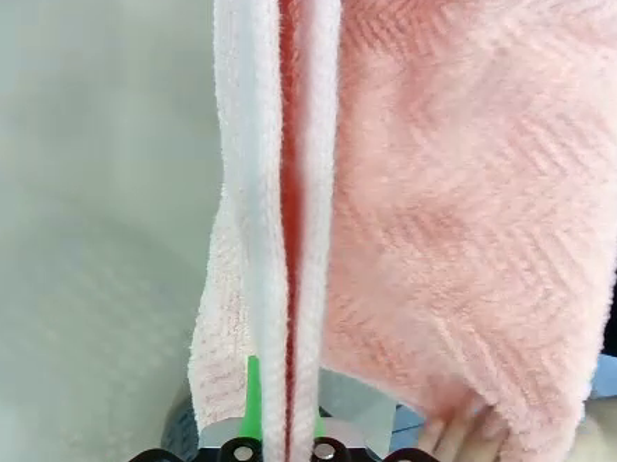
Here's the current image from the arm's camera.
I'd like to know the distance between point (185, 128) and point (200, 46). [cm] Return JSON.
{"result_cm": 8.2}
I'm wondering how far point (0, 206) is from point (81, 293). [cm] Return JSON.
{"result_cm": 12.0}
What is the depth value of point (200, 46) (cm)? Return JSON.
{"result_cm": 46.3}
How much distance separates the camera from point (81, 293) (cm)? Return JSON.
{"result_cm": 46.8}
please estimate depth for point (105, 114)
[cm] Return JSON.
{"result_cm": 44.4}
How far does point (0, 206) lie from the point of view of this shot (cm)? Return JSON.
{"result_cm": 42.2}
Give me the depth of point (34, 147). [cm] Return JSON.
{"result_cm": 42.4}
